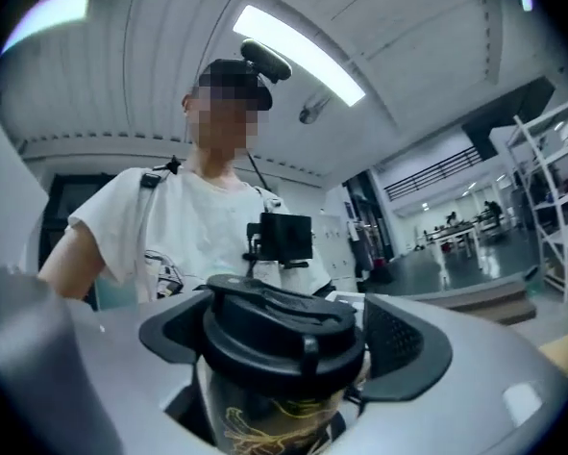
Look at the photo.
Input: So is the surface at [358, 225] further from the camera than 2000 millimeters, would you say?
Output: Yes.
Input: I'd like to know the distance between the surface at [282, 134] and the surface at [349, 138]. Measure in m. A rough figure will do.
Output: The distance is about 1.05 meters.
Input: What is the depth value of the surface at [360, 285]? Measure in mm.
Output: Maybe 2705 millimeters.
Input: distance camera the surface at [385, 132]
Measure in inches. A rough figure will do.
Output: Somewhere near 68 inches.
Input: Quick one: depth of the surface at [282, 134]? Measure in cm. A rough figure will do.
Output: 176 centimeters or so.
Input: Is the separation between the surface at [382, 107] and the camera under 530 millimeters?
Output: No.
